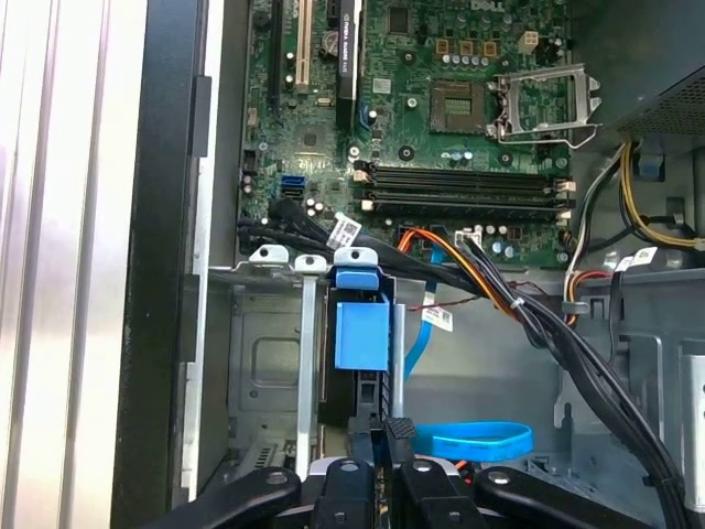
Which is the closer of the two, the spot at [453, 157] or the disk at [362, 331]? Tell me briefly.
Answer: Looks like the disk at [362, 331].
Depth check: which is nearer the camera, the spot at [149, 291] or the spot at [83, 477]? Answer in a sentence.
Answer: Pretty sure it's the spot at [149, 291].
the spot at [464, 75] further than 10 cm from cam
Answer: Yes
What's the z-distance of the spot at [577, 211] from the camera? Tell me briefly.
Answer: Approximately 33.2 cm.
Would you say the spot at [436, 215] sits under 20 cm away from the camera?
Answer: No
